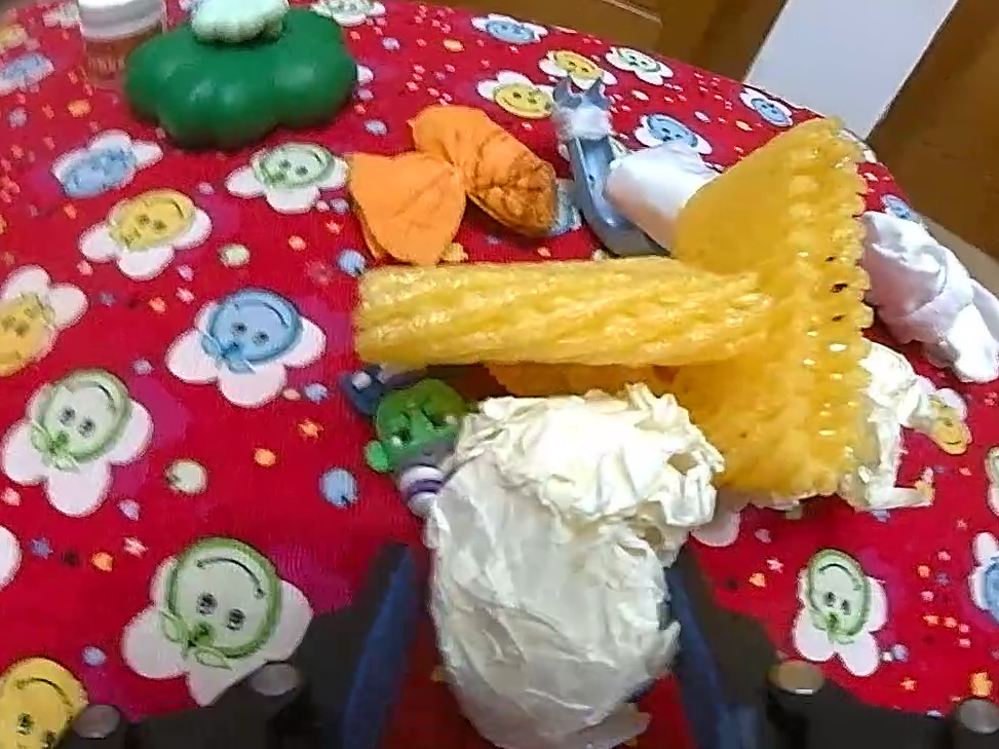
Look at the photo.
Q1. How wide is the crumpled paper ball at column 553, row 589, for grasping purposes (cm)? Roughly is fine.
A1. ~4 cm

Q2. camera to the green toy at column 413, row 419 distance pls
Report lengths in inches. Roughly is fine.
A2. ~5 in

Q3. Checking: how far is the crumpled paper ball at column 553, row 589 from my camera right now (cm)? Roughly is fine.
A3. ~9 cm

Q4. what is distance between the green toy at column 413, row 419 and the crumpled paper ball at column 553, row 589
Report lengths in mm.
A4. ~59 mm

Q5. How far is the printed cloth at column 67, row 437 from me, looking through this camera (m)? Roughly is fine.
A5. ~0.12 m

